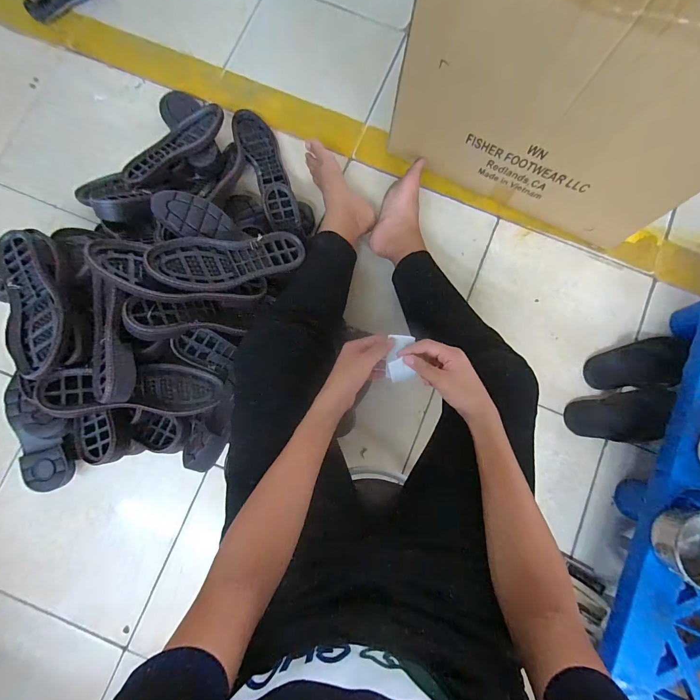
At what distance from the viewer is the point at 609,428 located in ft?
2.478

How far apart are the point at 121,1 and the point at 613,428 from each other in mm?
1590

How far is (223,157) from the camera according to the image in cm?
81.0

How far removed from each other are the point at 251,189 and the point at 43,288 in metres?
0.464

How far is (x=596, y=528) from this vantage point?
718 millimetres

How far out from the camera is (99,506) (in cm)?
72.7

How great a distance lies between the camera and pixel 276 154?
0.820 meters

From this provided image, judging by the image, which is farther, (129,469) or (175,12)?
(175,12)

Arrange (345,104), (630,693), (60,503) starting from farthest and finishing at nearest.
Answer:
(345,104), (60,503), (630,693)

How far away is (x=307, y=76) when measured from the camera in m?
1.016

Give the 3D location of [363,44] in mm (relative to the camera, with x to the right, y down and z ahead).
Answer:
(43, -920, 1031)

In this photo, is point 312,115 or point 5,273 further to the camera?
point 312,115

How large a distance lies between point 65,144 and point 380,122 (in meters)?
0.776

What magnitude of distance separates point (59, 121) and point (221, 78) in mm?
412

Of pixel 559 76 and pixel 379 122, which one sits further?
pixel 379 122

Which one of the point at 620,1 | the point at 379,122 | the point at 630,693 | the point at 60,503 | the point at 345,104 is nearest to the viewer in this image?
the point at 620,1

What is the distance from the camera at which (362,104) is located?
1.089 meters

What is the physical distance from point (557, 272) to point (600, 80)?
0.426 metres

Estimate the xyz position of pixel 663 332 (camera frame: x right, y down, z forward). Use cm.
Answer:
(75.3, -4.0, 79.2)

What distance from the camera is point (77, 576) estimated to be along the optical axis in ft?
2.375

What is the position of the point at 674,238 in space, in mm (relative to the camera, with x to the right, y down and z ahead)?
(831, -283, 851)

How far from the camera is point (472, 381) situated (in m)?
0.450

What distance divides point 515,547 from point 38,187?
1204 mm
